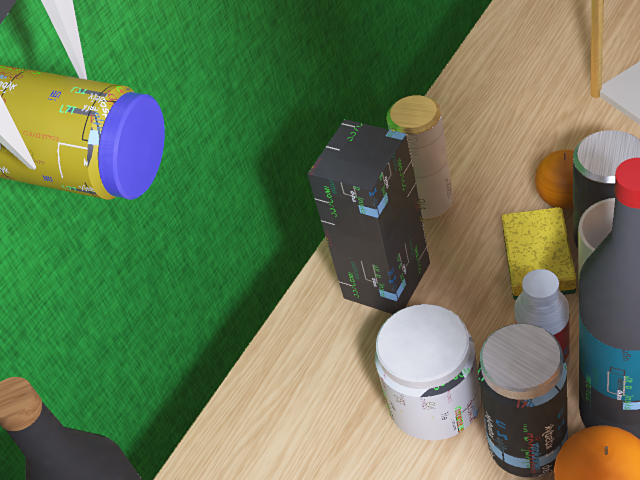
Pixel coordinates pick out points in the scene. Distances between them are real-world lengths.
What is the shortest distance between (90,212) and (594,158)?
53.4 cm

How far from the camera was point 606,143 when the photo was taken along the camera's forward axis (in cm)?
93.3

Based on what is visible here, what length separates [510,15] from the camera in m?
1.262

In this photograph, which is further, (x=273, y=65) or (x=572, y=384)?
(x=273, y=65)

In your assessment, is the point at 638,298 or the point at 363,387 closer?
the point at 638,298

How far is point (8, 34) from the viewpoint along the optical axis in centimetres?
94.4

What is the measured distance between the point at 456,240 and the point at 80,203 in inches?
15.77

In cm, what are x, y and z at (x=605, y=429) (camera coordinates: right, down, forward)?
(22.7, 15.0, 81.4)

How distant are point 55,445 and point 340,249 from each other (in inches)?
14.37

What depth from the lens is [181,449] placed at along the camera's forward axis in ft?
3.133

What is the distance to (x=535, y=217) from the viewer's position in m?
1.019

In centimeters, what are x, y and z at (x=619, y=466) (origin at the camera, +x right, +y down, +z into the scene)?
(23.0, 17.4, 78.6)

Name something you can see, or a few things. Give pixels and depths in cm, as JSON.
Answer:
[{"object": "box", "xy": [371, 215], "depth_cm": 89.3}, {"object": "jar", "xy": [524, 398], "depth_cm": 77.3}]

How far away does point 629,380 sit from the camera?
0.790 m

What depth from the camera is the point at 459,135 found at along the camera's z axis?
1147 mm

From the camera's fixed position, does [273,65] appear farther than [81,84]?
Yes

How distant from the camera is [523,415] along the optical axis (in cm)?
78.8

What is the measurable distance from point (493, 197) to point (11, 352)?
20.90 inches
